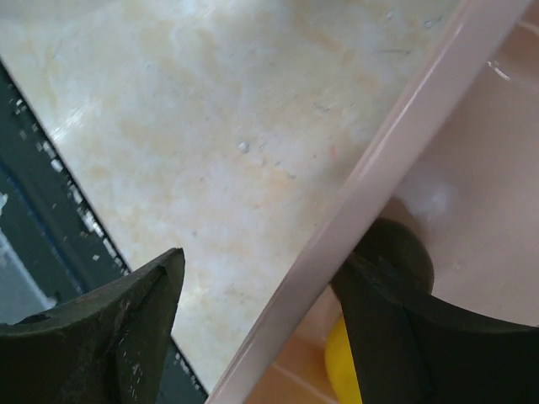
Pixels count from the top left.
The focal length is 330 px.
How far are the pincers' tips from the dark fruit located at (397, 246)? 0.107 meters
